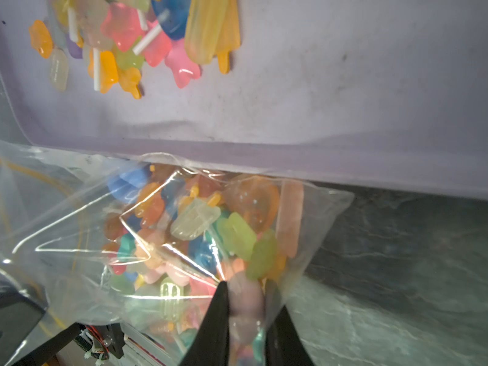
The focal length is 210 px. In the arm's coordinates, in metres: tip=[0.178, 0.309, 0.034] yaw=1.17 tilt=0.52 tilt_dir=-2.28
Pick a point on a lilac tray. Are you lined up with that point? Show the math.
Lilac tray: at (377, 93)
Going straight down, the gripper lands at: (264, 263)
Error right in the image ≈ 0.039 m
Error up in the image ≈ 0.082 m
Image right, in the arm's axes = (cos(yaw), sin(yaw)) = (cos(1.17), sin(1.17)) = (0.390, 0.921)
Image up, in the arm's axes = (-sin(yaw), cos(yaw)) = (-0.921, 0.390)
Move = error right × image right + error up × image up = 0.039 × (0.390, 0.921) + 0.082 × (-0.921, 0.390) = (-0.060, 0.068) m
Target = tip + move = (0.178, 0.309) + (-0.060, 0.068) = (0.118, 0.377) m
Distance to move = √((-0.060)² + 0.068²) = 0.091 m
Lined up (within 0.02 m)? 0.091 ≥ 0.02, so no
